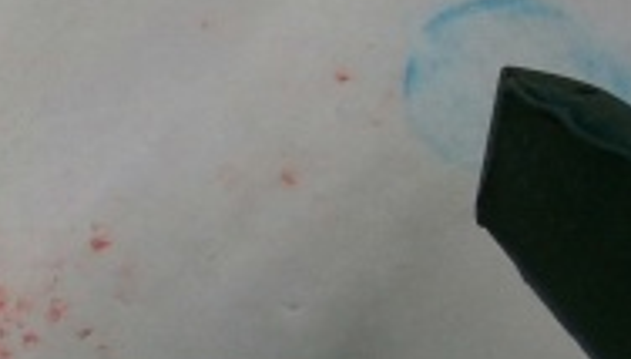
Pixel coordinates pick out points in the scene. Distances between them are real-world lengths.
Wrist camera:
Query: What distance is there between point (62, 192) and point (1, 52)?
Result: 5.6 cm
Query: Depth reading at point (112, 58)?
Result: 19.0 cm
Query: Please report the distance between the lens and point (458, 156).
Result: 16.2 cm
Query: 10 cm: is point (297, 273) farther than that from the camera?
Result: yes
